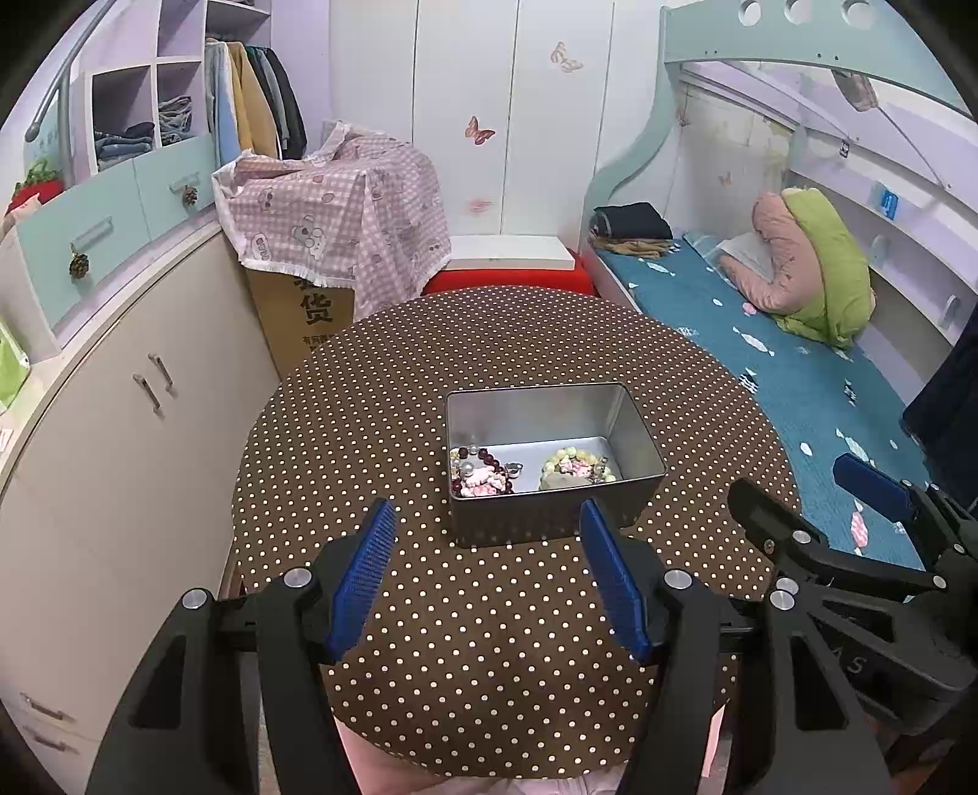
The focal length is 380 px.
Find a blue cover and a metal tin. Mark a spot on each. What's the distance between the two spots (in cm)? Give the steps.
Blue cover: pixel (802, 382), depth: about 88.3 cm
Metal tin: pixel (521, 423), depth: about 31.1 cm
Difference in the image plane: about 95.5 cm
Depth difference = 88.3 - 31.1 = 57.2 cm
Straight-line distance = sqrt(difference in the image plane^2 + depth difference^2) = sqrt(95.5^2 + 57.2^2) = 111.3 cm
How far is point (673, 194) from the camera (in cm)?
145.3
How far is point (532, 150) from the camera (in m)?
1.341
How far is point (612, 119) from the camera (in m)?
1.221
